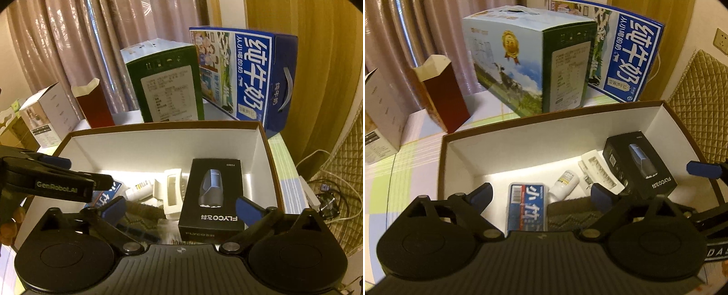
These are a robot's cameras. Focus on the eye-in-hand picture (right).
<question>Please compute the straight-line distance between the white pill bottle at column 564, row 184 and the white plastic tray at column 601, row 173. (Unit: inches) Format: JSON</question>
<answer>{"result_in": 2.2}</answer>
<question>Farther one, the spot at column 540, row 127 or the blue milk carton at column 626, row 56? Format: JSON</question>
<answer>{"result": "blue milk carton at column 626, row 56"}</answer>
<question>How distant is the open brown-rimmed white box at column 546, row 123 from the open dark red box at column 442, row 95 (inches)? Format: JSON</question>
<answer>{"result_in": 7.2}</answer>
<question>Which is the far one, the blue pack at column 527, row 209 or the open dark red box at column 442, row 95? Format: JSON</question>
<answer>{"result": "open dark red box"}</answer>
<question>How far is the white plastic tray at column 601, row 173 from me, looking through this camera (inches)? Format: JSON</question>
<answer>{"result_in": 9.2}</answer>
<question>Depth reading at the dark knitted cloth at column 569, row 211 (inches)? Format: JSON</question>
<answer>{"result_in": 8.1}</answer>
